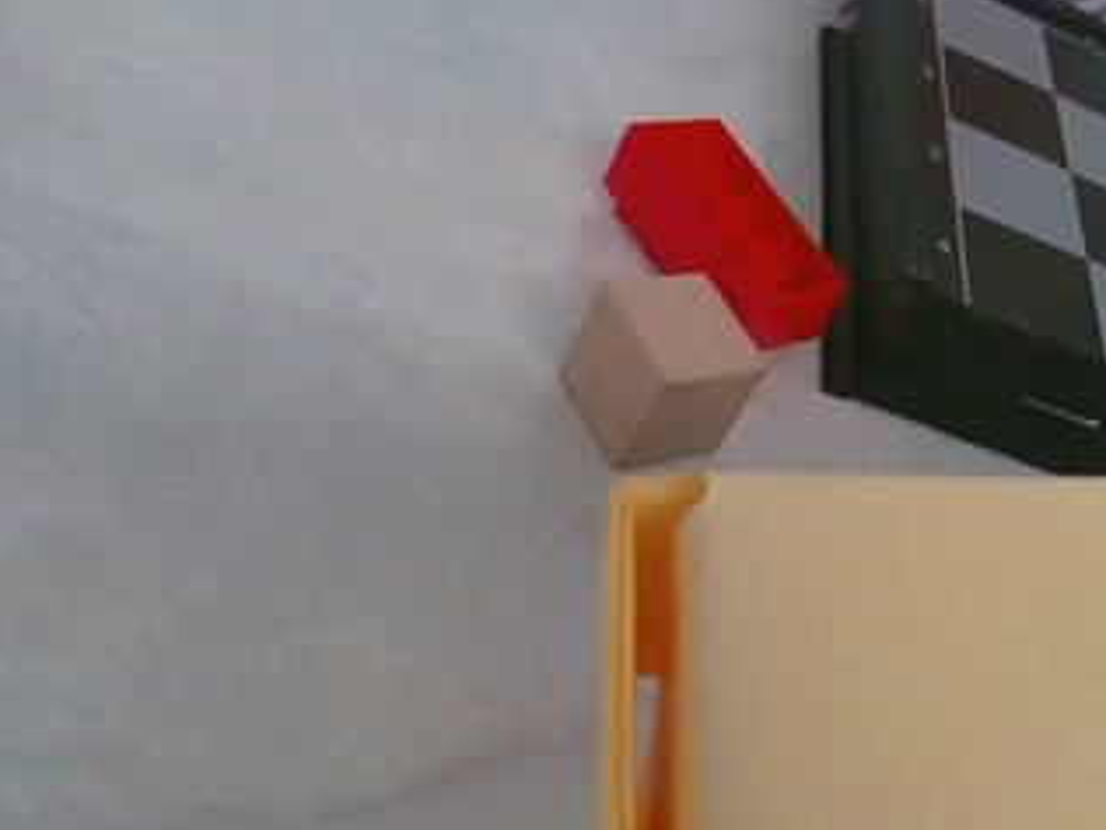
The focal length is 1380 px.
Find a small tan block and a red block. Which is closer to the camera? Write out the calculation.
Small tan block: at (659, 372), depth ≈ 29.1 cm
Red block: at (701, 204), depth ≈ 34.3 cm
Comparison: 29.1 < 34.3
Closer: small tan block
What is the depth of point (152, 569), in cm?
25.2
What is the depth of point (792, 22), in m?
0.459
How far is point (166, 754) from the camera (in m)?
0.233
